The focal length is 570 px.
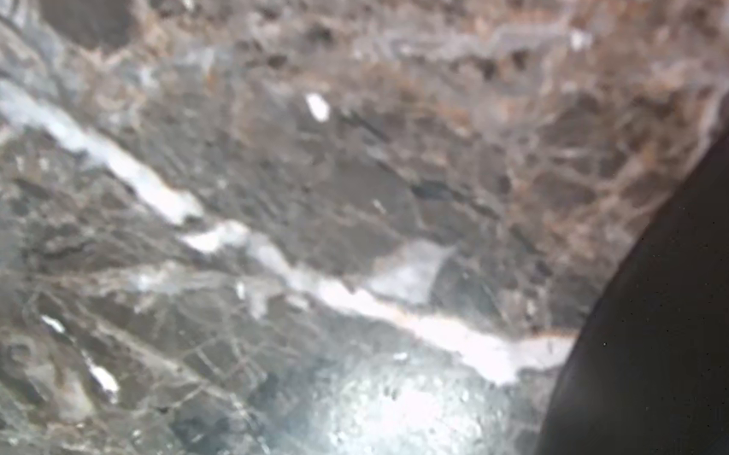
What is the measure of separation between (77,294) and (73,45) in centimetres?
3.9

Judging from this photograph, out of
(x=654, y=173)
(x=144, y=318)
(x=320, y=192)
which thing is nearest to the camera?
(x=654, y=173)

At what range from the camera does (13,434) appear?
5.24 inches

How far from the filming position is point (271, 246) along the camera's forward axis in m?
0.09

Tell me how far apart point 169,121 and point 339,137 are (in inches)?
1.08

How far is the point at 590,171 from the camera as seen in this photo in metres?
0.07

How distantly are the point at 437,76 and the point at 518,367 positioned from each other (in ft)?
0.13

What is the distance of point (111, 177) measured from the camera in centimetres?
10.4

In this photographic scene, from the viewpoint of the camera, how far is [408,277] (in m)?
0.08

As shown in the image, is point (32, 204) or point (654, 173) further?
point (32, 204)

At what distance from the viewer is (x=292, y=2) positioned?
0.08 m

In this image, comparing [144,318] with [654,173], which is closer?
[654,173]

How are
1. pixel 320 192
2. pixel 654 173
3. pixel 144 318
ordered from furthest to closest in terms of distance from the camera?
pixel 144 318, pixel 320 192, pixel 654 173

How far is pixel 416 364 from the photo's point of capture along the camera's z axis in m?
0.09

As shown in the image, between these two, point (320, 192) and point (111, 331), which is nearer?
point (320, 192)

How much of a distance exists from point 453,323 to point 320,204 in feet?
0.08

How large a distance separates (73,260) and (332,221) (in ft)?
0.17

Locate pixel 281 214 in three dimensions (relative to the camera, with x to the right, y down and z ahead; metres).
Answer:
(-0.011, -0.001, 0.091)

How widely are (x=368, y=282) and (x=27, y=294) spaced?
68mm

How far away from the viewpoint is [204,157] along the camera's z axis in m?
0.10

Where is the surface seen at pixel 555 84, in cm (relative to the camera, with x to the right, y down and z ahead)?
(2.4, -1.6, 6.9)

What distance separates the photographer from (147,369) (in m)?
0.11

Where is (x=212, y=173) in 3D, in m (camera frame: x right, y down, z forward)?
(-0.021, -0.007, 0.095)
